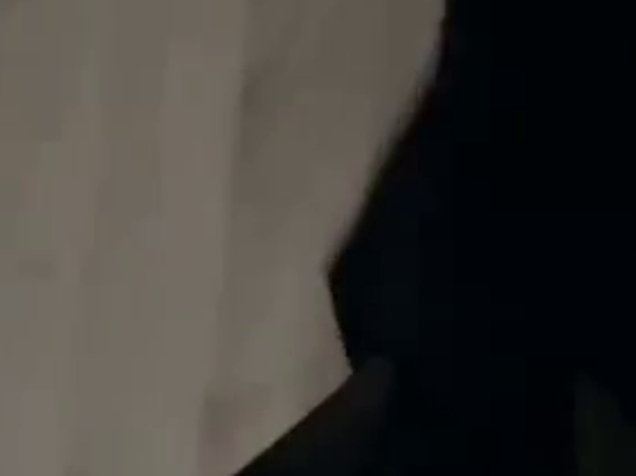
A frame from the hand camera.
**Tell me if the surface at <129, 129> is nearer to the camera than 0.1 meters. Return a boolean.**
False

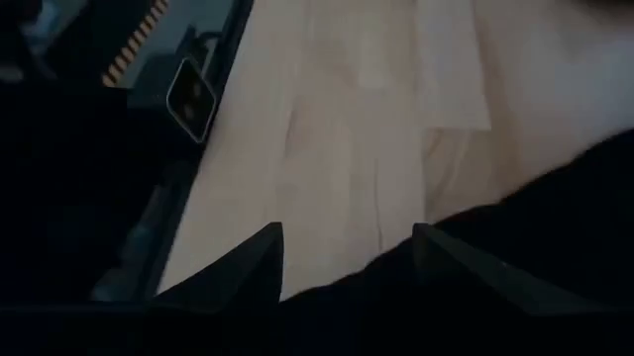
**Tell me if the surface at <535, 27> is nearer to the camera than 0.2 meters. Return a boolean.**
False

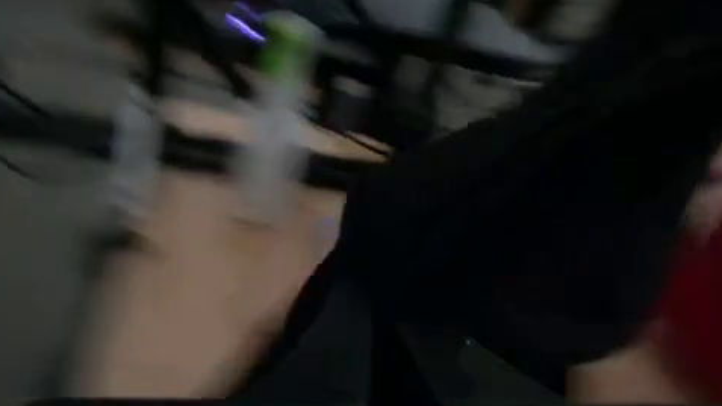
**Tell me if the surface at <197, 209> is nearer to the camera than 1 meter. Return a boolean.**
True

